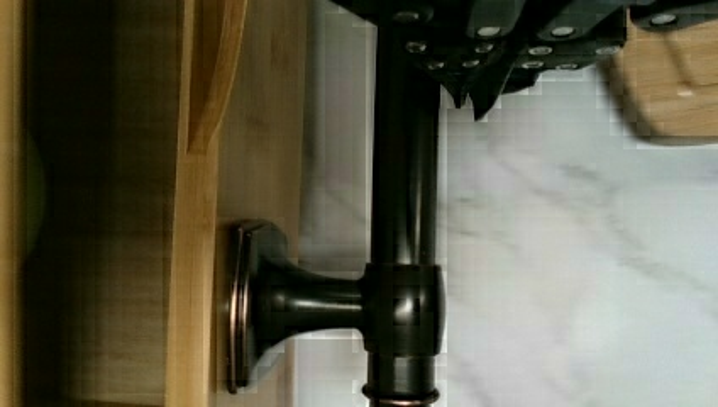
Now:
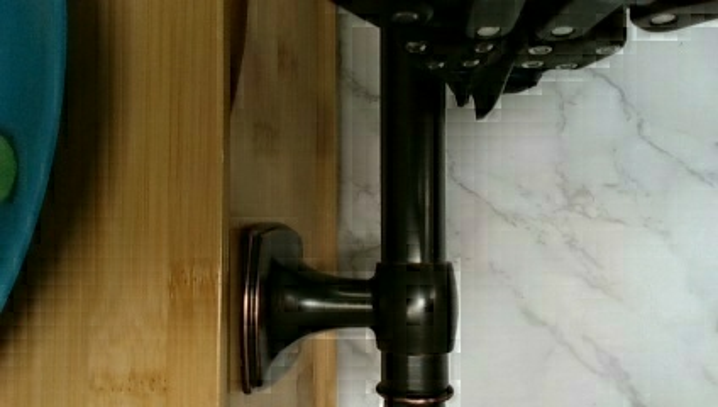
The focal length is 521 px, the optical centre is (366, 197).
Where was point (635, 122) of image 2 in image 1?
[487, 141]
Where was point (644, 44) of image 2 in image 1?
hidden
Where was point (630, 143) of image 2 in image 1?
[482, 160]
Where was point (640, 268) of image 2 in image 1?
[484, 278]
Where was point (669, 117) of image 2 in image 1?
[518, 138]
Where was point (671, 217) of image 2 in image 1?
[514, 231]
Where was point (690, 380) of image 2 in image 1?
[524, 386]
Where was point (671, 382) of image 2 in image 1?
[507, 387]
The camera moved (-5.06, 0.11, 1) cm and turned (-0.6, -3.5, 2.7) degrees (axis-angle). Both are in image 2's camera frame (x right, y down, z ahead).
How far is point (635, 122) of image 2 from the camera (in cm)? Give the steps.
Same point in image 1: (487, 141)
Lens distortion: small
With the camera's turn undone = (487, 141) rotated by (0.6, 3.5, -2.7) degrees = (518, 128)
Disparity in x = 518 - 635 = -117 px
Pixels from centre = 518 - 366 = 152 px
Depth = (focal length · move right - pixels from centre · move ahead) / disparity = (521 · (-5.06) - 152 · 1) / (-117) = (-2636.26 - 152) / (-117) = -2788.26 / (-117) = 23.8 cm
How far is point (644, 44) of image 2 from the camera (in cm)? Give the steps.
Same point in image 1: hidden, so can't triangulate
Estimated depth ≈ 24.4 cm
